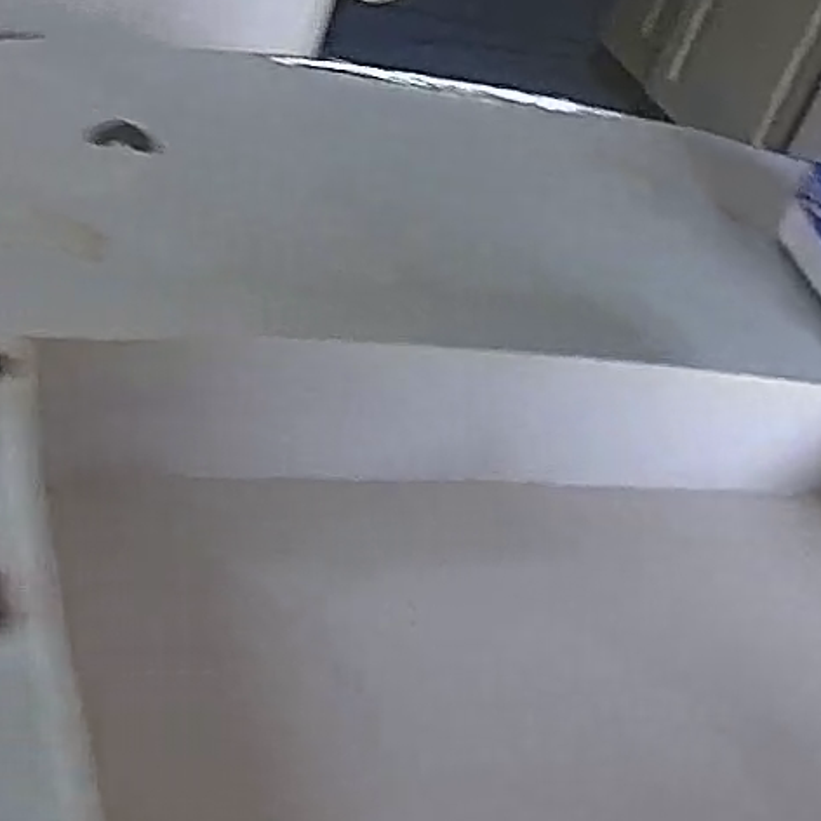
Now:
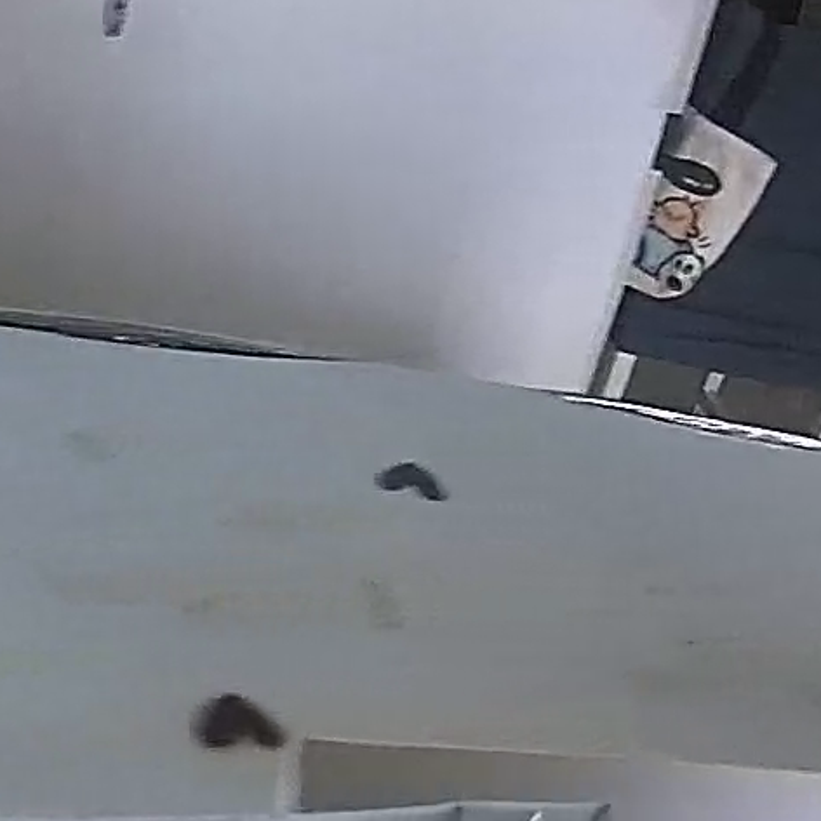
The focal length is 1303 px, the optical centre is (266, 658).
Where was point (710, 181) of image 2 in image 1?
out of view
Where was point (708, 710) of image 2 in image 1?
[430, 326]
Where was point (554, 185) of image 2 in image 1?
out of view
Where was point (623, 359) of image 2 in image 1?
[336, 65]
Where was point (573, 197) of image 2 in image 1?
out of view
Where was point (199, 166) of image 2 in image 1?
out of view
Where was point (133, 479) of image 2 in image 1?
out of view
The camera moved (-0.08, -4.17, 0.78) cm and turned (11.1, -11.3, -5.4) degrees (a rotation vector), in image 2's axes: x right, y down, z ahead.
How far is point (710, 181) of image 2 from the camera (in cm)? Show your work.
Match in image 1: out of view, so can't triangulate
Depth by eye ≈ 138.2 cm
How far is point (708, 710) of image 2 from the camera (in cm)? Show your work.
Match in image 1: (430, 326)
Lens distortion: too large to triangulate
Depth by eye ≈ 46.5 cm
